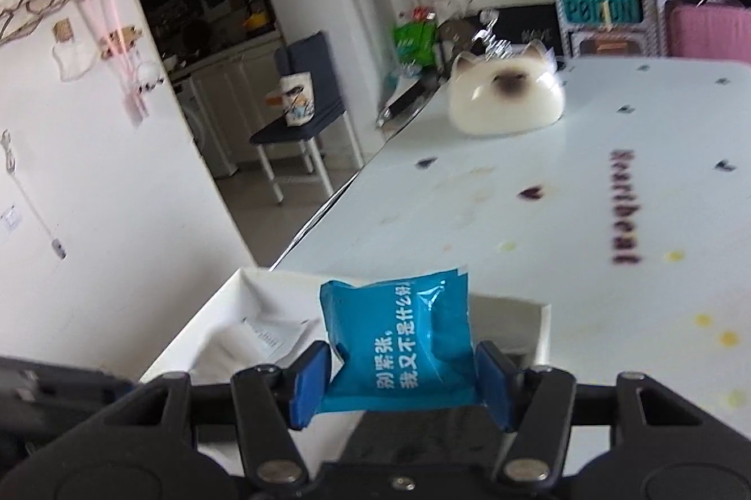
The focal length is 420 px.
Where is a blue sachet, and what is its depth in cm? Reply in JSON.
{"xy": [401, 343], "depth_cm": 14.3}
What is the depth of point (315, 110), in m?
1.906
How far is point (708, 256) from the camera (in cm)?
29.7
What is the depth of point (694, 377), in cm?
22.0
